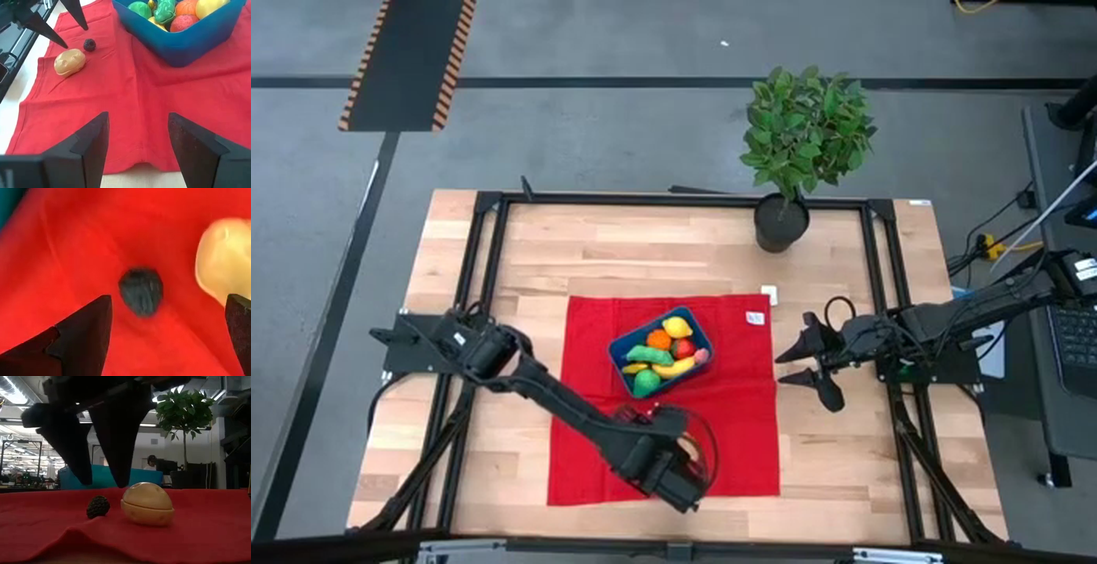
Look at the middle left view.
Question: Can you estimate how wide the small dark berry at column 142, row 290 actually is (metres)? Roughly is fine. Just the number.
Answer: 0.02

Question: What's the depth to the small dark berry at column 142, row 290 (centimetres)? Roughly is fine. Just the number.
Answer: 14

